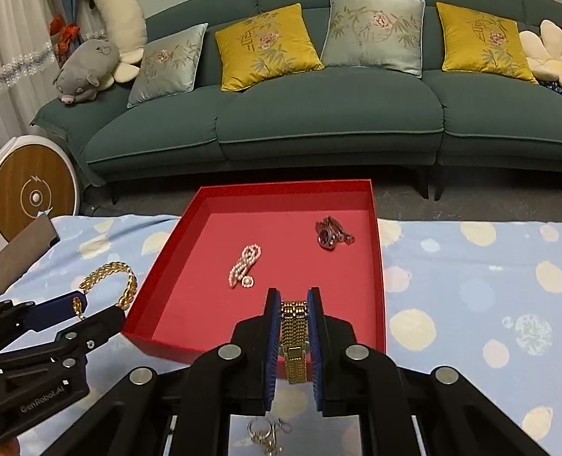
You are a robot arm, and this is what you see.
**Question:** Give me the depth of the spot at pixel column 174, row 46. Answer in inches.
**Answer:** 44.4 in

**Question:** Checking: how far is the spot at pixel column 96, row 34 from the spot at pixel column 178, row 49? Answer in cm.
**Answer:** 91.8 cm

